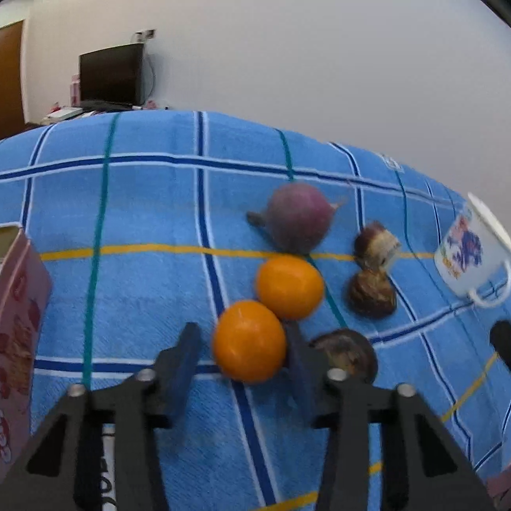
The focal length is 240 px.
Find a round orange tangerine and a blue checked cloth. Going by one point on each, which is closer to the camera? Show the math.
Round orange tangerine: pixel (248, 337), depth ≈ 9.6 cm
Blue checked cloth: pixel (185, 176), depth ≈ 17.7 cm
Comparison: 9.6 < 17.7
Answer: round orange tangerine
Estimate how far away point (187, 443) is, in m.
0.085
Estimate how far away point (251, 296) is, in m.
0.147
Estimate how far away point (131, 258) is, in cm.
14.6
